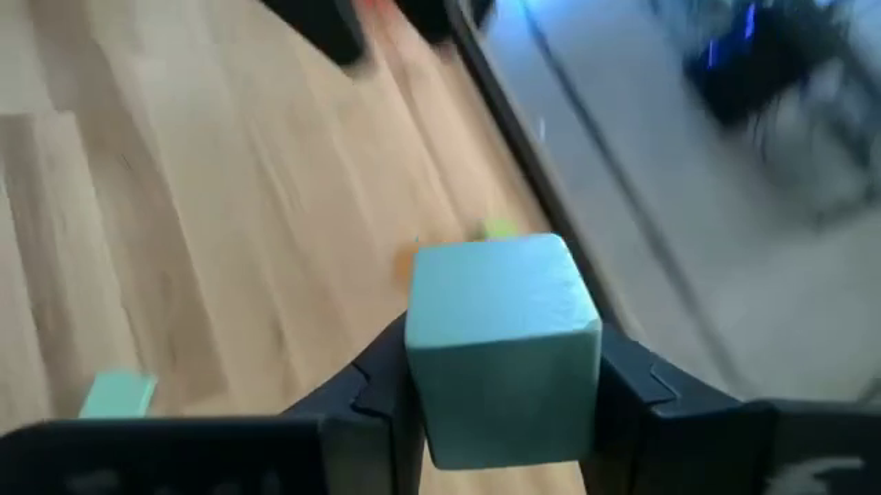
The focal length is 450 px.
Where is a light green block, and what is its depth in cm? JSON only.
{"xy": [120, 393], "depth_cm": 25.8}
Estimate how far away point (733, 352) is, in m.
1.843
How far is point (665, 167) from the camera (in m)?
2.173
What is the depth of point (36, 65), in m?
0.325
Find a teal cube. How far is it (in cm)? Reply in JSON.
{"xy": [503, 318], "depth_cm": 7.5}
